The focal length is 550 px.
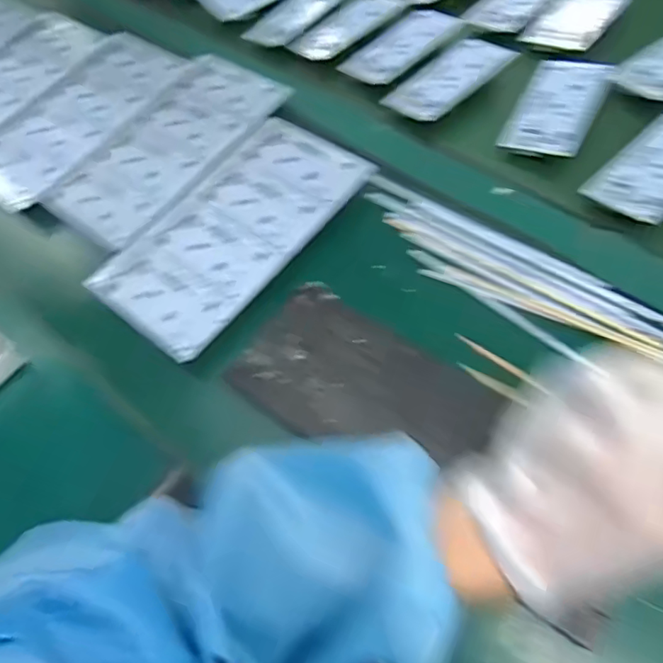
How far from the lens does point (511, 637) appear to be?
0.370 meters

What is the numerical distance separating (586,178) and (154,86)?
42.0cm

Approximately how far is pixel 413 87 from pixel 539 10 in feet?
0.528

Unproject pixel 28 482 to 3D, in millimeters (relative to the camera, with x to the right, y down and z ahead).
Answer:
(-302, 150, 553)

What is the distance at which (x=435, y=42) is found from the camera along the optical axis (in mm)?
540

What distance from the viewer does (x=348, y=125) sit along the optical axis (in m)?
0.496

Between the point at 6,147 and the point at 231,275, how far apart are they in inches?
11.51

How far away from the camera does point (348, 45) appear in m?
0.557

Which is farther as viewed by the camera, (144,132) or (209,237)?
(144,132)

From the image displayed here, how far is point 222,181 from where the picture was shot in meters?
0.482

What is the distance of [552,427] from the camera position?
24.8cm

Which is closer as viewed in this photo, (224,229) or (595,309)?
(595,309)

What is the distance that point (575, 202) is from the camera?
43.8cm

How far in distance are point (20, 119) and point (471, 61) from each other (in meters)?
0.449

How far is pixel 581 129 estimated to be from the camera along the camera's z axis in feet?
1.492

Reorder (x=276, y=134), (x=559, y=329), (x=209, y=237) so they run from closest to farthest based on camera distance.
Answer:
(x=559, y=329)
(x=209, y=237)
(x=276, y=134)

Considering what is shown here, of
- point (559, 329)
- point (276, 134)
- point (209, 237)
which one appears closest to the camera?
point (559, 329)

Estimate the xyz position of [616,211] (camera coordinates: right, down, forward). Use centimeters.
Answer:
(22.1, -9.3, 42.2)

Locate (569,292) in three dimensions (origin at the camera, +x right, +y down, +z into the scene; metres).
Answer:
(0.177, -0.029, 0.407)

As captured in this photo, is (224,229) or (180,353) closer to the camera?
(180,353)

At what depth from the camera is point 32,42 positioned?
0.614m

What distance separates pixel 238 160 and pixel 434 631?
1.316 ft

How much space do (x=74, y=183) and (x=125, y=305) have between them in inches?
6.09
